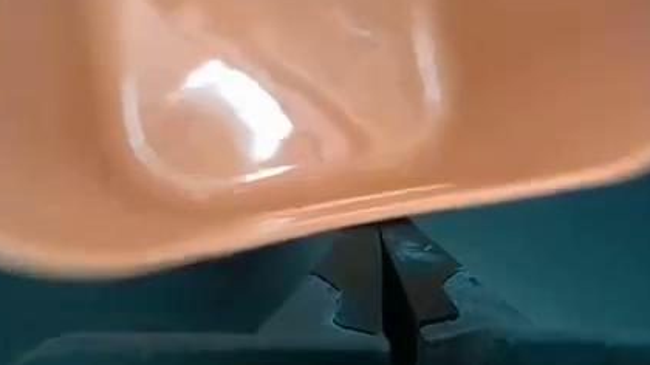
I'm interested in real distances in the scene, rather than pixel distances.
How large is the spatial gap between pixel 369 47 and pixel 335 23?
0.65 inches

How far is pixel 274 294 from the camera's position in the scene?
8.32 inches

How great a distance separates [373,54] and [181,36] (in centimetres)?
7.6

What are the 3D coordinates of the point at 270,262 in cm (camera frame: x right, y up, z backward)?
(-2.3, -3.3, -21.2)

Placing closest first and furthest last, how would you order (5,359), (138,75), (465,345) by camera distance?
(5,359), (465,345), (138,75)

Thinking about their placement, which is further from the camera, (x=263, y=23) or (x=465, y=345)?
(x=263, y=23)

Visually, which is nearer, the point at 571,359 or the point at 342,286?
the point at 571,359

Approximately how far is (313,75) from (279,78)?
0.53 inches

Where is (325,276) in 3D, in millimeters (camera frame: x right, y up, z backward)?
(0, -14, -76)

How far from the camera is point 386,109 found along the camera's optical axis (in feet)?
0.658

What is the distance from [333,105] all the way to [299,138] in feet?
0.061

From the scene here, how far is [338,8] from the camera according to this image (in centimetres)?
19.8

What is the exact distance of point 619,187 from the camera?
245mm

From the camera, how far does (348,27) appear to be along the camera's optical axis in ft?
0.653

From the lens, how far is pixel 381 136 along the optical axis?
200mm

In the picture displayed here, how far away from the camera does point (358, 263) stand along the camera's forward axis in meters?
0.082

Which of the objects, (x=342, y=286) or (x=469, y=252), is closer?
(x=342, y=286)

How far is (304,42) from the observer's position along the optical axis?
0.645ft

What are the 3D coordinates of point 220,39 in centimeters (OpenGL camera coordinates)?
(-4.1, 5.6, -19.2)

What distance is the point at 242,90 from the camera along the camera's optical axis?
7.60 inches

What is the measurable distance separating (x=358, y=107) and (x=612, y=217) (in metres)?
0.138

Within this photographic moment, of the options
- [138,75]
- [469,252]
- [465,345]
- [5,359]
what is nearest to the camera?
[5,359]

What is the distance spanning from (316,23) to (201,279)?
11.3 centimetres
